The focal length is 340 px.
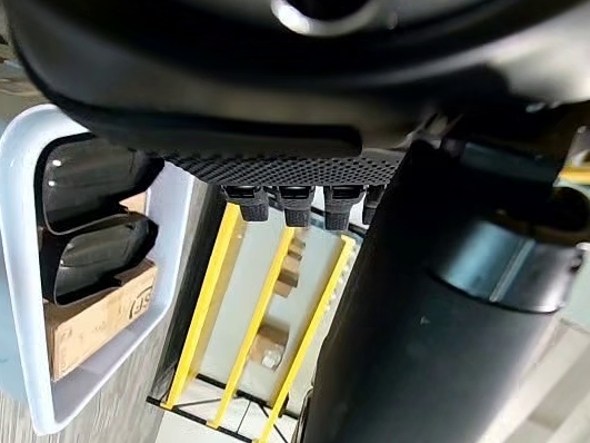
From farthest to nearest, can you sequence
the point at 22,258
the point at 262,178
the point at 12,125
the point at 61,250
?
the point at 61,250 > the point at 22,258 > the point at 12,125 > the point at 262,178

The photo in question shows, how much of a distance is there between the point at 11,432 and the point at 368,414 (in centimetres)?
162.7

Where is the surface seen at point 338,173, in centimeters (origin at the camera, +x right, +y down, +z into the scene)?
(1.2, -1.3, 9.3)

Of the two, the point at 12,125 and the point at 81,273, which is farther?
the point at 81,273

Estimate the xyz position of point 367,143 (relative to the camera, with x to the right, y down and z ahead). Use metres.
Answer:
(0.014, -0.015, 0.064)

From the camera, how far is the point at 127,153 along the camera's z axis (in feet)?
1.89

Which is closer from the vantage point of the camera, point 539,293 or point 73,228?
point 539,293

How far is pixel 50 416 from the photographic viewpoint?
55.8cm

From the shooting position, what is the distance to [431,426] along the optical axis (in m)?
0.07

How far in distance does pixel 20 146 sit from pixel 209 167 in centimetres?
35.4

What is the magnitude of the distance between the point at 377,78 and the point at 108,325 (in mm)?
784

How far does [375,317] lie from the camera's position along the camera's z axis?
0.07 metres

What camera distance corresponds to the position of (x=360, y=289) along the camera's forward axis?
0.227 feet

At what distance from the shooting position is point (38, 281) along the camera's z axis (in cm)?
44.3

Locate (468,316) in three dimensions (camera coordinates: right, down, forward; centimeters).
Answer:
(3.1, 1.7, 5.7)

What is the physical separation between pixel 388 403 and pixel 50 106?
41.1 cm

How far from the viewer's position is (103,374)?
67.2cm

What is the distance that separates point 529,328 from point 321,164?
0.06 metres

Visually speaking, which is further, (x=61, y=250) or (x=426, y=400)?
(x=61, y=250)

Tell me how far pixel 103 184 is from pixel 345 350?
570 millimetres

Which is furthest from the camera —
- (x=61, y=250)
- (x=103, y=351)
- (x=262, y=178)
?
(x=103, y=351)

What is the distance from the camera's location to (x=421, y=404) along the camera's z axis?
6.7 centimetres

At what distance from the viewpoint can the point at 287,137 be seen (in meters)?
0.06
